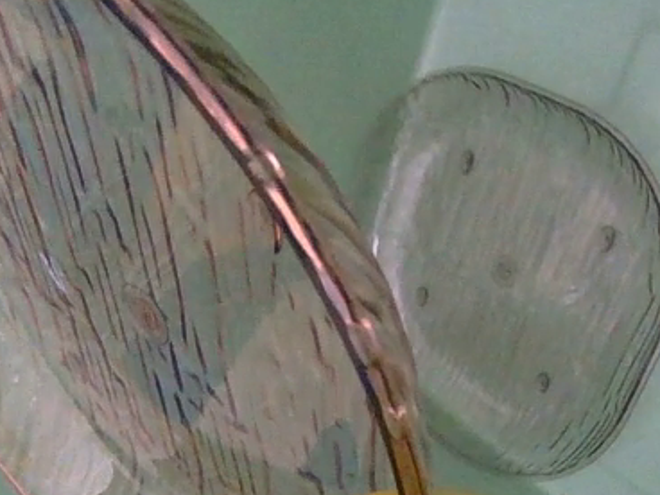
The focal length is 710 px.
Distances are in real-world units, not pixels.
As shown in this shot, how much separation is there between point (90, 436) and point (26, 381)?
0.020 m

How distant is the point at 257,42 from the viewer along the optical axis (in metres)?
0.249

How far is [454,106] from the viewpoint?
27.5cm

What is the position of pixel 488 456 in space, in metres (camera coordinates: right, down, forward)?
(0.063, 0.082, 0.269)

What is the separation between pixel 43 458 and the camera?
17.3 cm

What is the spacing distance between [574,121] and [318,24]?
0.320ft

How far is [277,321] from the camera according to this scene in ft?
0.397

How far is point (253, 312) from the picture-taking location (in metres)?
0.124

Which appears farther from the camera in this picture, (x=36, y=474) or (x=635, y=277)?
(x=635, y=277)

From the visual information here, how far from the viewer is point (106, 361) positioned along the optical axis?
15.7cm

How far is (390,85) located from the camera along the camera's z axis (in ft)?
0.948

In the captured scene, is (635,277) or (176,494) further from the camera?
(635,277)

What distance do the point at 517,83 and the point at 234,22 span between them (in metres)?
0.102

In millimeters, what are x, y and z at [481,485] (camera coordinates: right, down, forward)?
(59, 93, 266)

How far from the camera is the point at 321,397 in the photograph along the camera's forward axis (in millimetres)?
119

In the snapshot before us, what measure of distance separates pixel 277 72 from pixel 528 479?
0.182 metres

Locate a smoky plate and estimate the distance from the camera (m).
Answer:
(113, 300), 0.146 m

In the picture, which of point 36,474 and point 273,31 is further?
point 273,31
